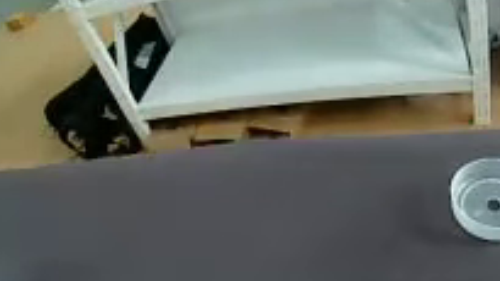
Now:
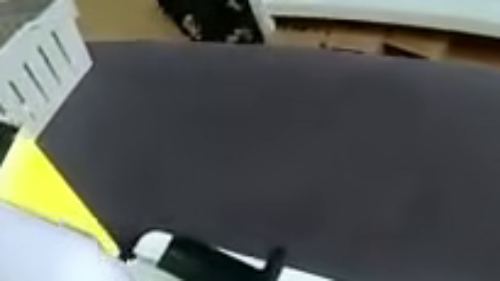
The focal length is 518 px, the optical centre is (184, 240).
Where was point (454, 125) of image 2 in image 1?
[154, 201]
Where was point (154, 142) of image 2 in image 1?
out of view
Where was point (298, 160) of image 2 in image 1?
[50, 247]
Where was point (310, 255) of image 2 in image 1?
out of view
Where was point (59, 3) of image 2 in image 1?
out of view
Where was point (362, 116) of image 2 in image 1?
[94, 208]
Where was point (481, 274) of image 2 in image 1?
out of view
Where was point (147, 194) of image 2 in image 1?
out of view
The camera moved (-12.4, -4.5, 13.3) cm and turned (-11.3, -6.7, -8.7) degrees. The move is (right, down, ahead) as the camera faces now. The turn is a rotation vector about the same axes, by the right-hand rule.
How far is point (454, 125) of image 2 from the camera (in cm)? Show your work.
Same point in image 1: (154, 201)
Lens distortion: too large to triangulate
Estimated depth ≈ 27.0 cm
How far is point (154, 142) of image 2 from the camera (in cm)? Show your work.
Same point in image 1: out of view, so can't triangulate
Estimated depth ≈ 35.3 cm
